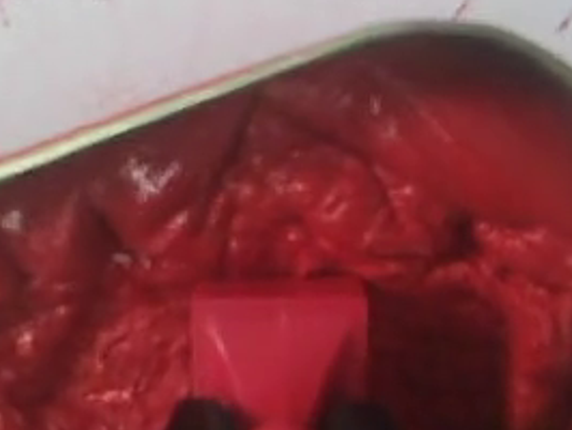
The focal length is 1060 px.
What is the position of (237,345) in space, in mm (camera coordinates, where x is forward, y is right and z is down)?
(113, -5, 14)

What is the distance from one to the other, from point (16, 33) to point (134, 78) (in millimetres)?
19

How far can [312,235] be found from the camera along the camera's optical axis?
0.145 meters

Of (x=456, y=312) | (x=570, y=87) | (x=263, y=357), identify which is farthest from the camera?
(x=570, y=87)

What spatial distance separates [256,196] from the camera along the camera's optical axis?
14.7 centimetres

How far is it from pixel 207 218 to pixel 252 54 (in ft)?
0.108

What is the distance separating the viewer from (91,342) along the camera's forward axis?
0.490 ft

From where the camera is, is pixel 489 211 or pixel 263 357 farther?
pixel 489 211

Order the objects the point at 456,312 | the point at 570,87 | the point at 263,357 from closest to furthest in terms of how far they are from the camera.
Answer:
the point at 263,357, the point at 456,312, the point at 570,87

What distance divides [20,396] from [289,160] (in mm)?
51

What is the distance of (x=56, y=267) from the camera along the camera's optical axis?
150 millimetres

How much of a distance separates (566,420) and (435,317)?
0.025 metres

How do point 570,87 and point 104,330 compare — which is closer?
point 104,330

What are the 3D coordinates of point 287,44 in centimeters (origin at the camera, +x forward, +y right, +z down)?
(16.8, 0.0, -2.7)

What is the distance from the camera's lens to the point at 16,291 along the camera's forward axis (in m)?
0.150

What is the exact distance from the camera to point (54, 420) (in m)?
0.150

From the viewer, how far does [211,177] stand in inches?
5.82

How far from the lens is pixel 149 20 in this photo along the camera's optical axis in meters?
0.165

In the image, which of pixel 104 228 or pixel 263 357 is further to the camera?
pixel 104 228

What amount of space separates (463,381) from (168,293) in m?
0.043

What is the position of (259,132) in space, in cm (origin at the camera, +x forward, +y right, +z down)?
(14.8, -0.4, -1.2)

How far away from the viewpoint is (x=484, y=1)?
0.170 metres

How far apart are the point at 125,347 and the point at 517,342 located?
0.180 ft
